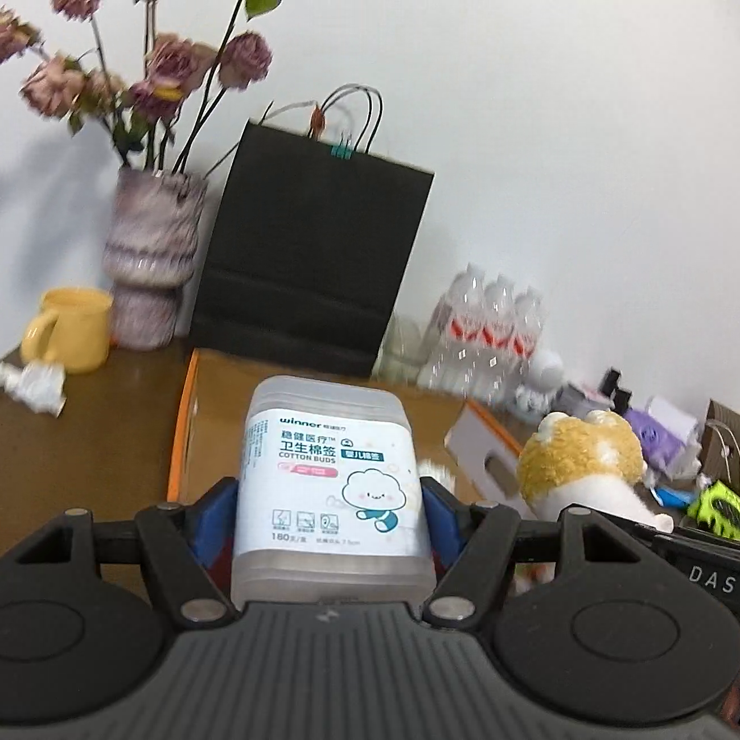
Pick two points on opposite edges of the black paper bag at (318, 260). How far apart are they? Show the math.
Real size ≈ 25.3 cm
Edges: (213, 231), (400, 284)
Size in pixels = sqrt((400 - 213)^2 + (284 - 231)^2) = 194 px
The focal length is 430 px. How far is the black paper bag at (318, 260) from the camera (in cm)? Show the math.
Distance = focal length * real size / size in pixels = 430 * 25.3 / 194 = 56.1 cm
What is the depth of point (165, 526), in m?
0.088
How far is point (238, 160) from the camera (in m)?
0.471
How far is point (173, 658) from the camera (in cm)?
4.7
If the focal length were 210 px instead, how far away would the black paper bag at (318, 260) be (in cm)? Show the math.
Distance = focal length * real size / size in pixels = 210 * 25.3 / 194 = 27.4 cm
